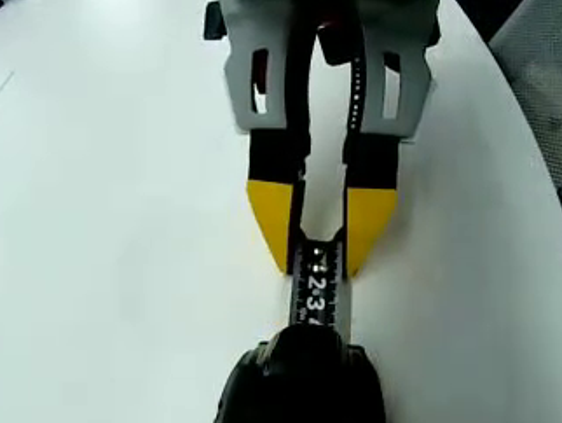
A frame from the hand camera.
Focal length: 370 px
point (295, 240) depth estimate ... 178 mm
point (405, 292) depth estimate ... 176 mm
point (313, 285) depth estimate ... 171 mm
point (423, 67) depth estimate ... 132 mm
